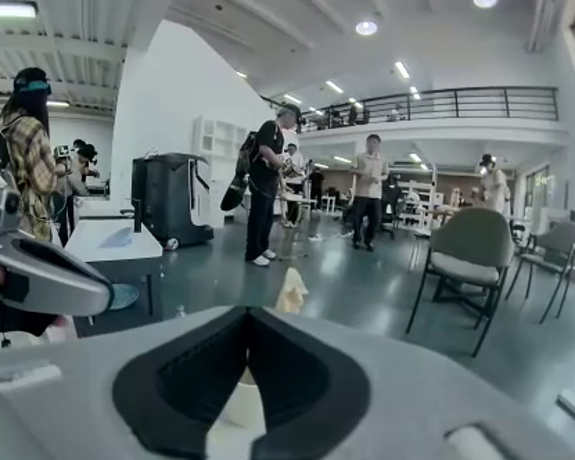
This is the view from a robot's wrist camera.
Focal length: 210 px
1. Camera distance of the cup at column 245, row 396?
approx. 0.2 m
2. distance from camera to the spot at pixel column 259, row 225?
approx. 2.0 m
3. Distance of the spot at pixel column 313, row 71 from the lens?
approx. 6.3 m
4. Checking: how far is the spot at pixel column 126, row 240 from my camera right now?
approx. 0.8 m
